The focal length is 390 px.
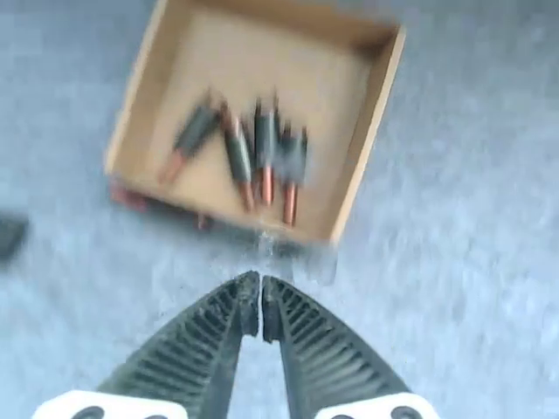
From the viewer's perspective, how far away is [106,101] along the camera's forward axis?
28.4 centimetres

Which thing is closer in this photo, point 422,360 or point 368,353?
point 368,353

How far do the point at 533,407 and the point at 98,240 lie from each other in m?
0.335

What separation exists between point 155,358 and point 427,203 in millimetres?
239

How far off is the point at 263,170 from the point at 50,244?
0.524 ft

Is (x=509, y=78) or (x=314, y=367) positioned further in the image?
(x=509, y=78)

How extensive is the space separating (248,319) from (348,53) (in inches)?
9.35

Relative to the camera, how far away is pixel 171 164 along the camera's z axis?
0.903ft

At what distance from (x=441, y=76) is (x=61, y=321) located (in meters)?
0.325

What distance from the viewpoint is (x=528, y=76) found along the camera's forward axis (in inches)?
11.45

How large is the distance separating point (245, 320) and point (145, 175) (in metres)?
0.206

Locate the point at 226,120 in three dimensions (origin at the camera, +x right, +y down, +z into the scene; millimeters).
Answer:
(-45, -62, 276)

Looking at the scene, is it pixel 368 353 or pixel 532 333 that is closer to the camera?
pixel 368 353

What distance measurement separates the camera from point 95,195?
0.924 ft

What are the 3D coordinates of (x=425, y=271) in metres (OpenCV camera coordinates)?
(0.097, 0.045, 0.283)

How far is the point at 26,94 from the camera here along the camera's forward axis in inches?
11.15

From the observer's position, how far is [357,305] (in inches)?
11.06

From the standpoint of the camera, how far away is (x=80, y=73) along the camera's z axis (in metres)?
0.285

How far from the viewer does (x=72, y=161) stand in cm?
28.2

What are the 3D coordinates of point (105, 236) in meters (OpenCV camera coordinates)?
(-0.131, 0.019, 0.281)

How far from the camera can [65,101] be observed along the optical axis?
0.284m
